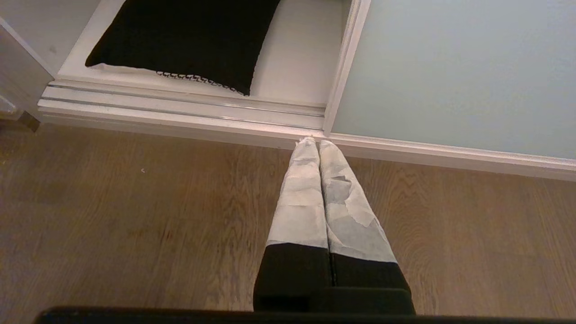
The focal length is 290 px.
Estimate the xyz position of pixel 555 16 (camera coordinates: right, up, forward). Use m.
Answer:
(0.381, 0.212, 0.411)

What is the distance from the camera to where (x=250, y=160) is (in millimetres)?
777

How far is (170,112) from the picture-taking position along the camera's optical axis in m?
0.750

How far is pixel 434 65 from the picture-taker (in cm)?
50.8

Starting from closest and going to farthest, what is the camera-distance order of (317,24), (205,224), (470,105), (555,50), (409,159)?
(555,50)
(470,105)
(205,224)
(409,159)
(317,24)

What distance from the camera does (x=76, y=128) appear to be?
787mm

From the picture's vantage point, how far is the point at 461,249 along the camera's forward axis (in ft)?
2.339

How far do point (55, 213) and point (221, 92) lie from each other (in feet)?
1.638

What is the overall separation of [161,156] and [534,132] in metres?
0.932

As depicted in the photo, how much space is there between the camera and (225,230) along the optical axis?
0.695 meters

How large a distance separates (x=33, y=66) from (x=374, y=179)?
3.004 feet

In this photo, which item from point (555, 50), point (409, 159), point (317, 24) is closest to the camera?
point (555, 50)

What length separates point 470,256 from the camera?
0.707 m

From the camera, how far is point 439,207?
29.68 inches

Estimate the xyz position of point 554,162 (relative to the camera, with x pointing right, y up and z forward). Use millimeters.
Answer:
(709, 5, 765)

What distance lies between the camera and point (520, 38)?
44.7 cm

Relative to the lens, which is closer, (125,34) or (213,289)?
(213,289)

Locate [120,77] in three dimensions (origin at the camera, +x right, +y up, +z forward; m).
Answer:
(-0.452, 0.234, 0.768)

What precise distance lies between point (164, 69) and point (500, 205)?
938 mm

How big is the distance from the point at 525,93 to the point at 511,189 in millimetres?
346

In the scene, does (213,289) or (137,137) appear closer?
(213,289)

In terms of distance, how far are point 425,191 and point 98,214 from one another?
82.8cm

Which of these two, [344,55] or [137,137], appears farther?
[137,137]
